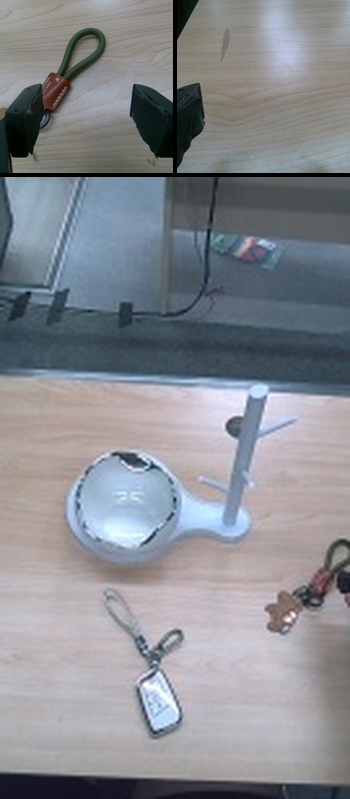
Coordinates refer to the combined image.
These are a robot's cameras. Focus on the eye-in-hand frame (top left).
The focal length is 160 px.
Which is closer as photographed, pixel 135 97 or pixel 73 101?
pixel 135 97

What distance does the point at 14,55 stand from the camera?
175 mm

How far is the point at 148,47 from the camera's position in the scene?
0.163 meters

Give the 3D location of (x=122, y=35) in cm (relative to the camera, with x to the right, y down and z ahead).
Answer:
(3.7, -5.4, 16.9)

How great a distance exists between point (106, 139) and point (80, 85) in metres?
0.057

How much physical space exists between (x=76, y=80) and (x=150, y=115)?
0.301 feet

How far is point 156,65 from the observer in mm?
157

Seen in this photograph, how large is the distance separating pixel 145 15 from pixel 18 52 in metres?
0.147

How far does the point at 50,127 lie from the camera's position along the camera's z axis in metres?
0.149

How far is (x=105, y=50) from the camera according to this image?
16.6 cm

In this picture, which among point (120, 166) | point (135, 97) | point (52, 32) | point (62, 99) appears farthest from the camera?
point (52, 32)

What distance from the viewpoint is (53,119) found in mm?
151

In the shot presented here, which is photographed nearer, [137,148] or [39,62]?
[137,148]

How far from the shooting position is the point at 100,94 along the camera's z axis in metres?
0.154

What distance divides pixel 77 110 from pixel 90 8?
12.0 centimetres

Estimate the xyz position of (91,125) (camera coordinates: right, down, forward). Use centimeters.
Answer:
(0.5, 3.6, 14.6)

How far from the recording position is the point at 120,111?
148 mm
